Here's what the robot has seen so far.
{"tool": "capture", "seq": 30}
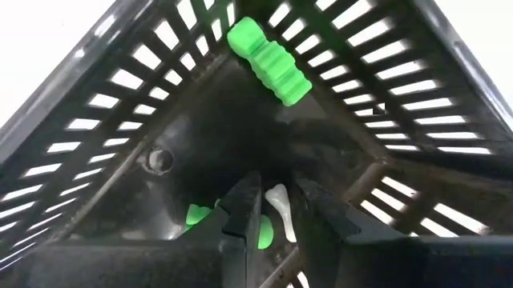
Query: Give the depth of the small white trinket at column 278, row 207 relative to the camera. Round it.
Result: 11 centimetres
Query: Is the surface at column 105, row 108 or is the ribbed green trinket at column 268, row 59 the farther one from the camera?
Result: the ribbed green trinket at column 268, row 59
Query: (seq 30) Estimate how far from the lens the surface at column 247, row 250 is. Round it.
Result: 6 centimetres
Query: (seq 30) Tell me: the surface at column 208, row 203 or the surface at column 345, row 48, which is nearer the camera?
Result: the surface at column 345, row 48
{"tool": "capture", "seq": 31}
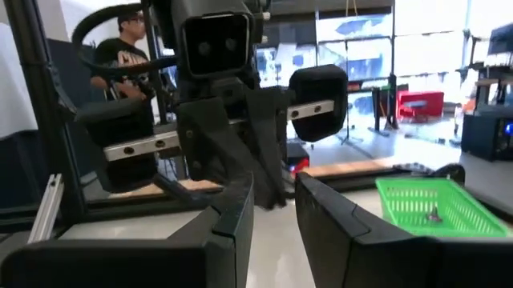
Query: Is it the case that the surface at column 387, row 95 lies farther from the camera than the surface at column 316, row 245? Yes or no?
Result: yes
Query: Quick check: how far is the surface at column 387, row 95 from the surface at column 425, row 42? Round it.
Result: 98 centimetres
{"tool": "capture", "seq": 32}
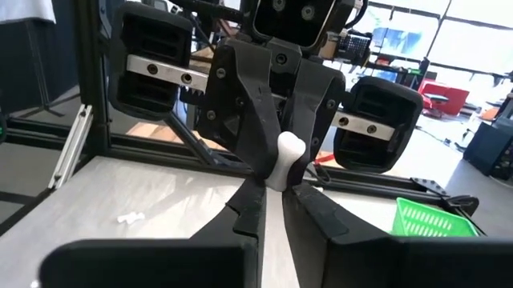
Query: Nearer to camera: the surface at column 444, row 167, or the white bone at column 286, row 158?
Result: the white bone at column 286, row 158
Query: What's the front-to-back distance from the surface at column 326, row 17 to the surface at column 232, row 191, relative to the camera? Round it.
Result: 32 centimetres
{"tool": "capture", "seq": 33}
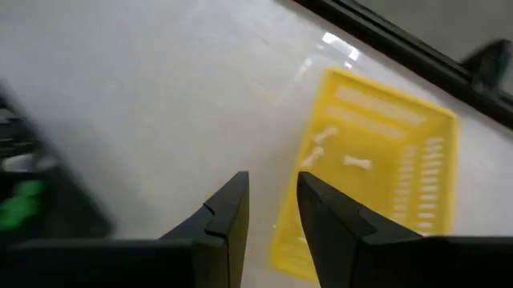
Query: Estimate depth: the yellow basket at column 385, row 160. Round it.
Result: 24 centimetres
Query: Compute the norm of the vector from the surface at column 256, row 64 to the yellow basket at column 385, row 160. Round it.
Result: 15 centimetres
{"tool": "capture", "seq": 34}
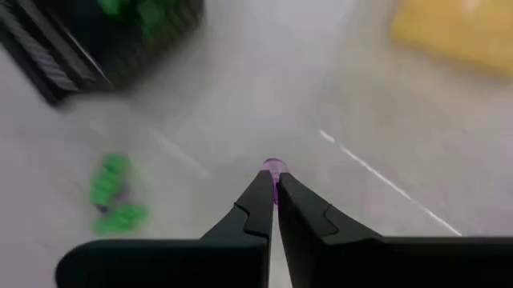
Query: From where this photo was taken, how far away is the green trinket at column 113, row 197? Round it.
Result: 18 centimetres
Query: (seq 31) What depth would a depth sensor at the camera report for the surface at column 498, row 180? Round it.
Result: 226 centimetres
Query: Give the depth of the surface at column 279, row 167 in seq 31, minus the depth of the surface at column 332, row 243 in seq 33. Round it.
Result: 6 centimetres
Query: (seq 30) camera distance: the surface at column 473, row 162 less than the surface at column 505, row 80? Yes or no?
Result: yes
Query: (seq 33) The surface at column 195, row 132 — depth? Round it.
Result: 24 centimetres
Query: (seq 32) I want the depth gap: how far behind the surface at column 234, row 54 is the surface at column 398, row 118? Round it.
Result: 4 centimetres
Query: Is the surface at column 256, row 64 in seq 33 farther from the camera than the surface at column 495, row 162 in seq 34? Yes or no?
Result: yes
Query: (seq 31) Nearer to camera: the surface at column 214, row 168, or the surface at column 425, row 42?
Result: the surface at column 214, row 168
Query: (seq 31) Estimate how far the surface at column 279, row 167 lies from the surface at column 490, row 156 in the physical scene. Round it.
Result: 353 centimetres
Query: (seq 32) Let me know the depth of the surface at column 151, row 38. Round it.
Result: 15 centimetres
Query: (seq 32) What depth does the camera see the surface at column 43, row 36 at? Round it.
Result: 228 centimetres
